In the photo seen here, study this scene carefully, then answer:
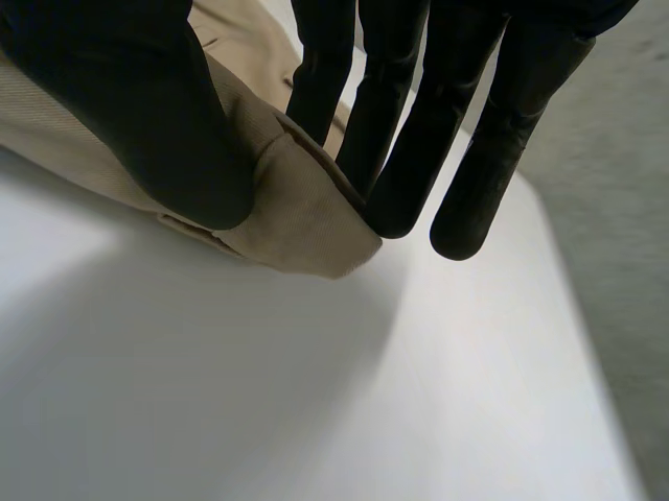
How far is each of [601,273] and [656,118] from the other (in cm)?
24.0

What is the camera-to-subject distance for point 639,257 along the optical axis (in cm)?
61.6

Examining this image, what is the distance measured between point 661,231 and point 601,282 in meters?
0.11

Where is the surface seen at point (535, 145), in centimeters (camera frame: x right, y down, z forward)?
(29.3, -14.6, 58.6)

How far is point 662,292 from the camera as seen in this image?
62.5 centimetres

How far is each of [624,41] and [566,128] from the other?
116mm

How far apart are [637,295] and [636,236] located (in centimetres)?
10.6

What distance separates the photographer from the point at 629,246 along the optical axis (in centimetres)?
61.2

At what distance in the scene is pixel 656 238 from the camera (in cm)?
59.5

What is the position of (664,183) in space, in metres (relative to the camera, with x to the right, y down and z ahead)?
(0.457, -0.088, 0.559)

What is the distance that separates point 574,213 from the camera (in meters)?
0.61

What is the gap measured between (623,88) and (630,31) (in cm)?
6.5

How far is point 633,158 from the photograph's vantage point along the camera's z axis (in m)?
0.56

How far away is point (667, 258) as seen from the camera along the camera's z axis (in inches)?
23.63

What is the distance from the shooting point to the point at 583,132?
56.1 cm

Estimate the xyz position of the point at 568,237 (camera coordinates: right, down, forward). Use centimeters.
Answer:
(36.8, -1.5, 63.4)

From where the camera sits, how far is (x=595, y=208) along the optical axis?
60.2cm
